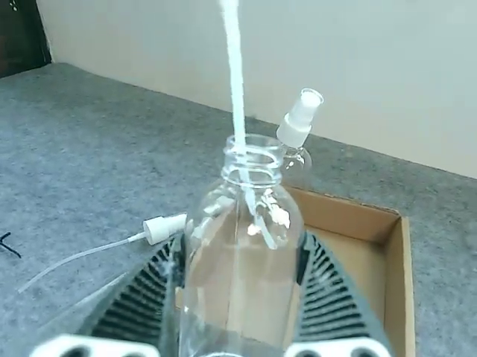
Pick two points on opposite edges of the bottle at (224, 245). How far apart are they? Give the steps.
Real size ≈ 3.7 cm
Edge pixels: (185, 243), (296, 249)
Size in the image = √((296 - 185)² + (249 - 243)²) = 111 px
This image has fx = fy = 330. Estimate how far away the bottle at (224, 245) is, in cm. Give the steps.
Depth = focal length × real size / size in the image = 330 × 3.7 / 111 = 11.0 cm
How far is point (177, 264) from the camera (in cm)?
10.4
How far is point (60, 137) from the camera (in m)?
0.454
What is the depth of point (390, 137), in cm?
44.4
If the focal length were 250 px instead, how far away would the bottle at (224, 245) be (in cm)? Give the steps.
Depth = focal length × real size / size in the image = 250 × 3.7 / 111 = 8.3 cm
